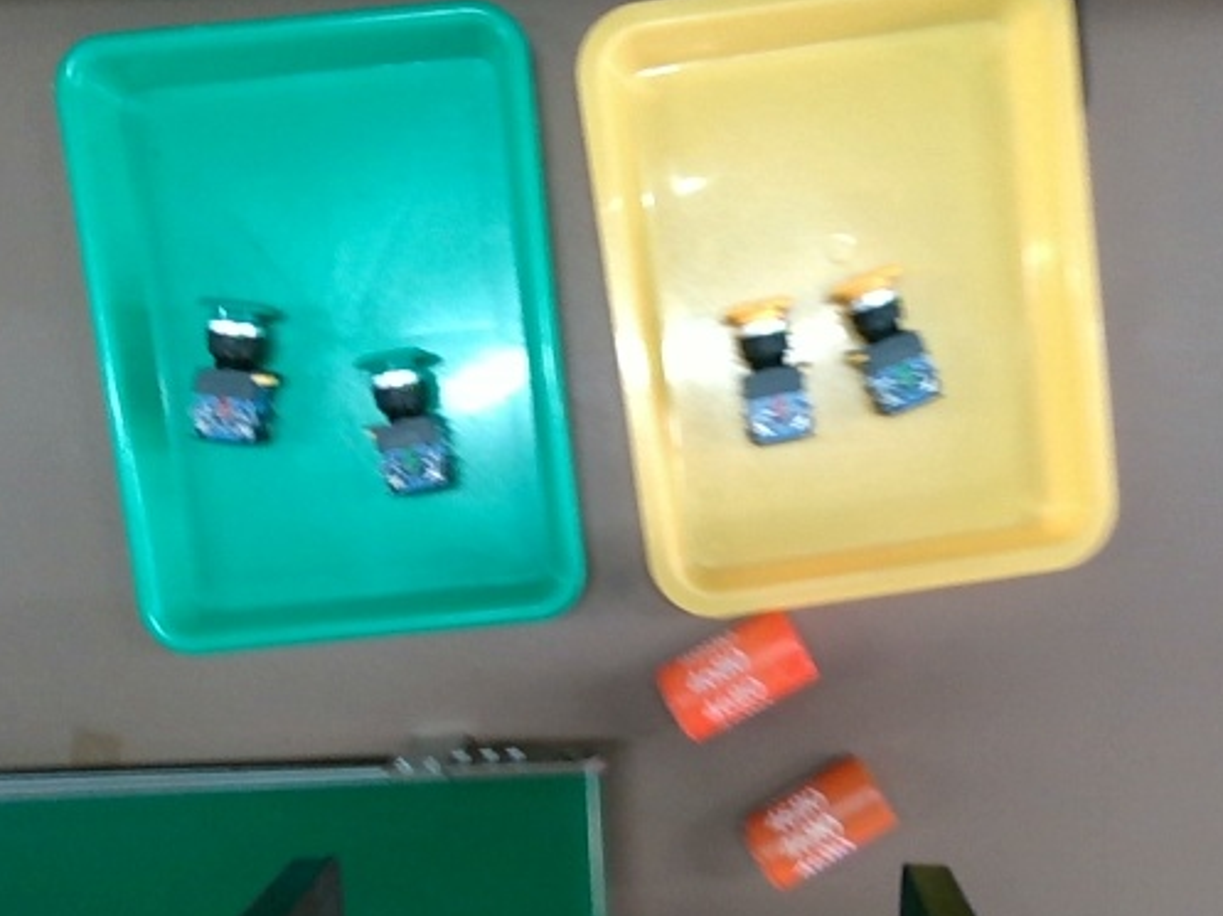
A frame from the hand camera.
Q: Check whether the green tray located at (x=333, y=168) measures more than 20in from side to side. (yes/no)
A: no
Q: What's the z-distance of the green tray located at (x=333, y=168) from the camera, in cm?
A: ~53.5cm
